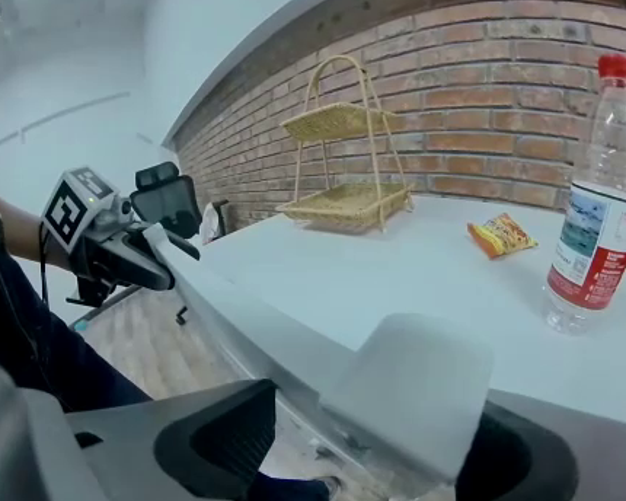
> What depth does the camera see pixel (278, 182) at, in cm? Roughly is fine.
about 113 centimeters
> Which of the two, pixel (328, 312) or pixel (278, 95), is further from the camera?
pixel (278, 95)
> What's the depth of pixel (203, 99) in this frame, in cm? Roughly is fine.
about 134 centimeters
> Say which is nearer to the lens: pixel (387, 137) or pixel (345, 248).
pixel (345, 248)
